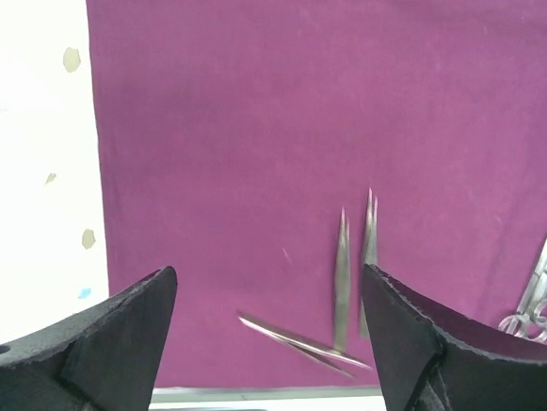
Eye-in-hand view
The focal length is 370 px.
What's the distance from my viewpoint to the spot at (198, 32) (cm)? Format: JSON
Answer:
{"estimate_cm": 22.5}
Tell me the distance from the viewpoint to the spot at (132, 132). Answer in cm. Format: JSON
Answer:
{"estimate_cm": 24.2}
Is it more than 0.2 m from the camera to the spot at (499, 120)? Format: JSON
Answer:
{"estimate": true}
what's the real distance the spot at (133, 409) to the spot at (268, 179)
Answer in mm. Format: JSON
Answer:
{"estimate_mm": 176}
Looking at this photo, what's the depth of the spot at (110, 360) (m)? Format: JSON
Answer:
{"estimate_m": 0.091}
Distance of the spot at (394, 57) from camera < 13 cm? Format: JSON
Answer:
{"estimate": false}
